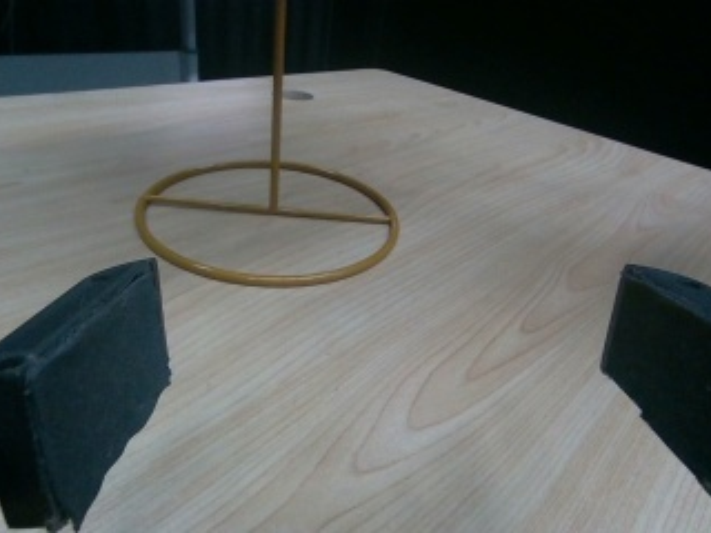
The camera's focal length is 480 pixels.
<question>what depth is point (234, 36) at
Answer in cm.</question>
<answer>228.8 centimetres</answer>
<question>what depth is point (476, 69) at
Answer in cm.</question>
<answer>151.4 centimetres</answer>
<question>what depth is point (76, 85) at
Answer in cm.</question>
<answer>156.2 centimetres</answer>
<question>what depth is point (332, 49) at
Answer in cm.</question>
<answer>163.0 centimetres</answer>
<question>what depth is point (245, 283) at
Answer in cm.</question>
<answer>23.6 centimetres</answer>
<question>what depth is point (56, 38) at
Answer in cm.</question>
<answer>161.0 centimetres</answer>
